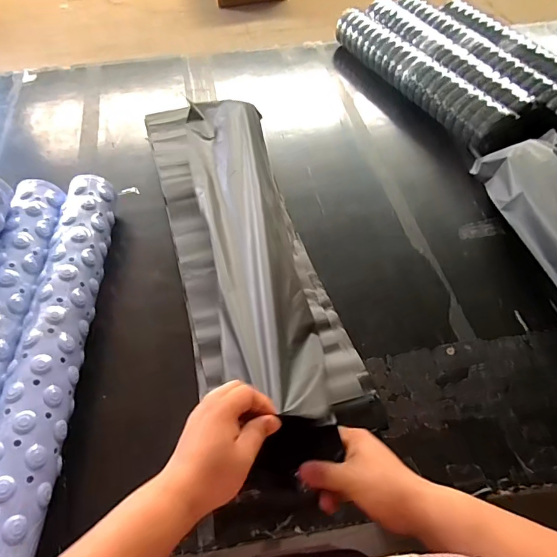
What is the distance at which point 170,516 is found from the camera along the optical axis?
317 millimetres

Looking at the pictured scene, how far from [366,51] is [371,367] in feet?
3.047

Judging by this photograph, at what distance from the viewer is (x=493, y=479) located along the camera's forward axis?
540mm

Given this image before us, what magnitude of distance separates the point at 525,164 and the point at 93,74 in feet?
3.537

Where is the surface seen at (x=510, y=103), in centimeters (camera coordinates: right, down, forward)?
(50.9, -38.4, 96.3)

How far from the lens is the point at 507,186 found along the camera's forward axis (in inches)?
32.88

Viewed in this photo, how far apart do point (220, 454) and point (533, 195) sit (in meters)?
0.742

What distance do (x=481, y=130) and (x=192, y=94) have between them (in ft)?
2.313

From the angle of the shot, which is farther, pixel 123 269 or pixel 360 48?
pixel 360 48

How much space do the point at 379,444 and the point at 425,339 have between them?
0.286 m

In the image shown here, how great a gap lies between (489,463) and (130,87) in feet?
3.798

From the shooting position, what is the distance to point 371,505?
15.45 inches

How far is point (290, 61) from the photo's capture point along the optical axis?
4.096ft

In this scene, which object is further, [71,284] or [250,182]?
[250,182]

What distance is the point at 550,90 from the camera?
101.8cm

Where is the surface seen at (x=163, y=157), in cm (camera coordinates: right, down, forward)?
(-24.6, -25.6, 88.0)

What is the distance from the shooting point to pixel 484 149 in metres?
0.958

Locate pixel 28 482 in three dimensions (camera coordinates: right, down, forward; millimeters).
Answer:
(-291, 237, 455)

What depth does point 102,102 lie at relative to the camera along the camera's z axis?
1.071 metres

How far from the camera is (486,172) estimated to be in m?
0.899

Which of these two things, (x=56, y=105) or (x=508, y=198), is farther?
(x=56, y=105)

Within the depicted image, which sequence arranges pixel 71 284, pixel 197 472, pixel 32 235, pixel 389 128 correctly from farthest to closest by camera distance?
pixel 389 128
pixel 32 235
pixel 71 284
pixel 197 472

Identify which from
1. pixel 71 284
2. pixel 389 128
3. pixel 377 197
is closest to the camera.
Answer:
pixel 71 284
